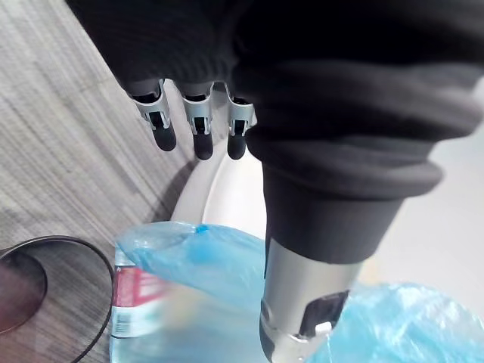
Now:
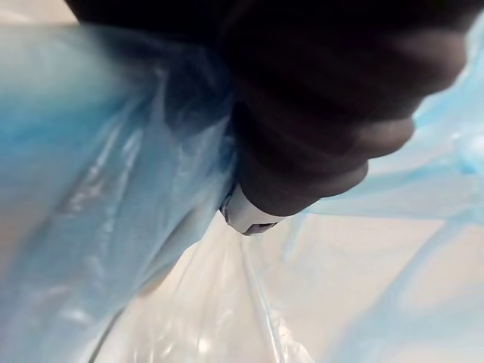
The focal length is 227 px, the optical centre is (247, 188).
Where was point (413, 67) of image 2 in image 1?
on the gripper
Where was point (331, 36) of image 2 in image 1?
on the gripper
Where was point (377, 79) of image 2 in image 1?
on the gripper
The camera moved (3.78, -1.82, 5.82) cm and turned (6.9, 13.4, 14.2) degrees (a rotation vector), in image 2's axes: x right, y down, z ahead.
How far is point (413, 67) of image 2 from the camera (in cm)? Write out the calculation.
In image 1: it moves with the camera, so can't triangulate
Depth ≈ 4.4 cm
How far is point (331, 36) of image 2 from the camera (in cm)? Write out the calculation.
In image 1: it moves with the camera, so can't triangulate
Depth ≈ 4.3 cm
